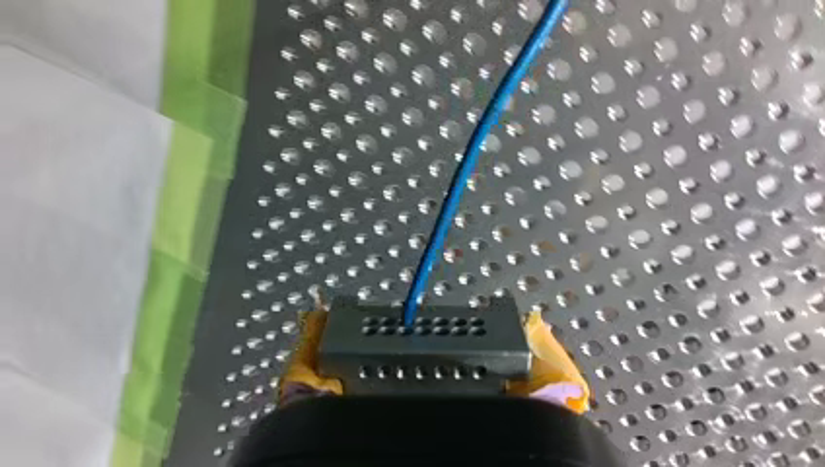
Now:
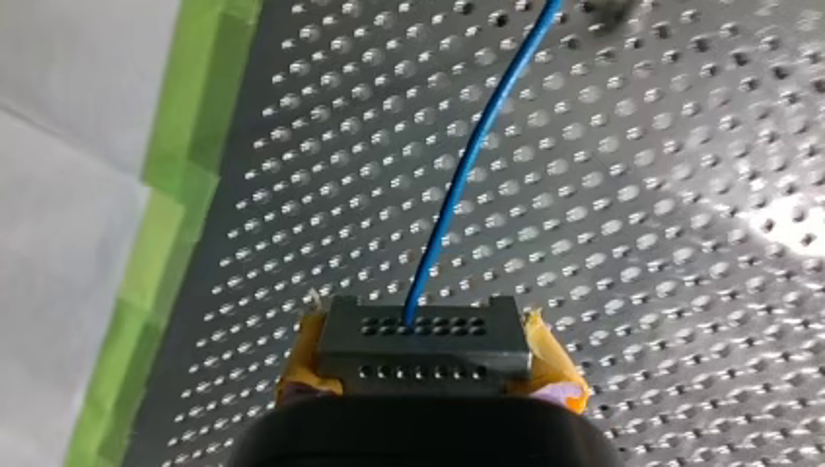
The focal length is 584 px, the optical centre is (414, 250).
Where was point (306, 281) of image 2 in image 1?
[355, 214]
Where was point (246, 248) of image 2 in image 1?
[284, 181]
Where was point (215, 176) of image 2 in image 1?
[240, 98]
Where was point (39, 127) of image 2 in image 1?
[45, 61]
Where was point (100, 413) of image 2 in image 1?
[147, 373]
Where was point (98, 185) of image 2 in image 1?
[115, 122]
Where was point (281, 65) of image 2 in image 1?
out of view
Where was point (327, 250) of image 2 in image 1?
[377, 176]
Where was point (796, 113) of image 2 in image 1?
out of view
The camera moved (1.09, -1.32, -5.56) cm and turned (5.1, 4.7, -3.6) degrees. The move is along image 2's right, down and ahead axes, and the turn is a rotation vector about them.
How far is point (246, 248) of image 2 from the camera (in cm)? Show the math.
Same point in image 1: (284, 181)
Lens distortion: small
With the camera's turn undone = (284, 181) rotated by (-5.1, -4.7, 3.6) degrees = (237, 223)
Disparity in y = 223 - 248 = -25 px
Pixels from centre = 223 - 250 = -27 px
Depth = (focal length · move down - pixels from centre · move ahead) / disparity = (584 · (-1.32) - (-27) · (-5.56)) / (-25) = (-770.88 - 150.12) / (-25) = -921 / (-25) = 36.8 cm
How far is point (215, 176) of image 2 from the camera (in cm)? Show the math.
Same point in image 1: (240, 98)
Lens distortion: small
With the camera's turn undone = (240, 98) rotated by (-5.1, -4.7, 3.6) degrees = (199, 137)
Disparity in y = 137 - 176 = -39 px
Pixels from centre = 137 - 250 = -113 px
Depth = (focal length · move down - pixels from centre · move ahead) / disparity = (584 · (-1.32) - (-113) · (-5.56)) / (-39) = (-770.88 - 628.28) / (-39) = -1399.16 / (-39) = 35.9 cm
